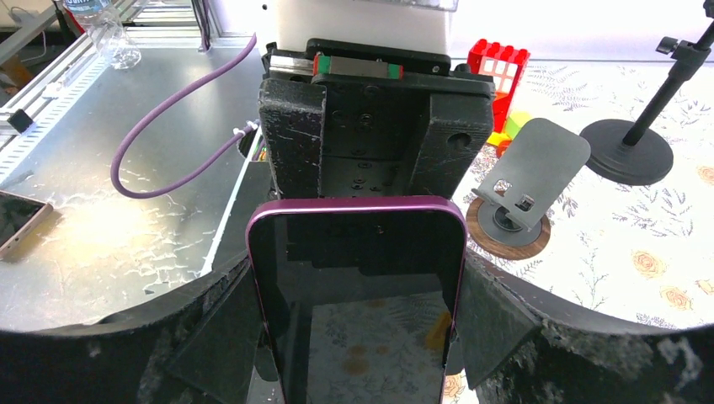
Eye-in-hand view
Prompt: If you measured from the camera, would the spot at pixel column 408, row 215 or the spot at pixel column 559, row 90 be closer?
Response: The spot at pixel column 408, row 215.

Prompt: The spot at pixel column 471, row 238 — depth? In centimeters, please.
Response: 41.4 cm.

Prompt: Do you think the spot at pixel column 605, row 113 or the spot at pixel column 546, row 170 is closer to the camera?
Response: The spot at pixel column 546, row 170.

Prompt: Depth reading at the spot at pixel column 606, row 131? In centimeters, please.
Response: 48.6 cm.

